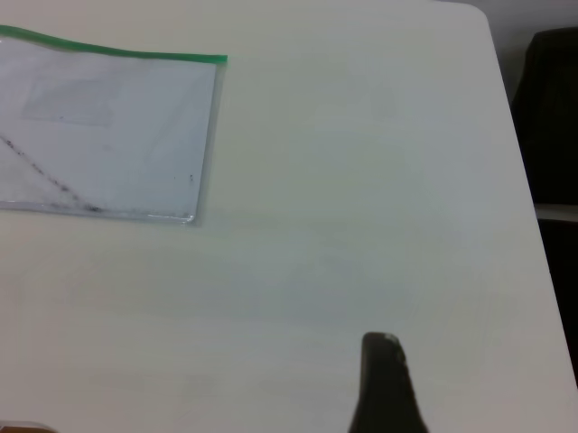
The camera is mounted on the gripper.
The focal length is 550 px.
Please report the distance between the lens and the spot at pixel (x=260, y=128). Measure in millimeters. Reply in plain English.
Maybe 613 millimeters.
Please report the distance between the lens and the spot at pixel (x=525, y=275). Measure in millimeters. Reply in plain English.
Maybe 537 millimeters.
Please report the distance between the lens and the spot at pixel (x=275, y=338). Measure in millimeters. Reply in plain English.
Maybe 485 millimeters.
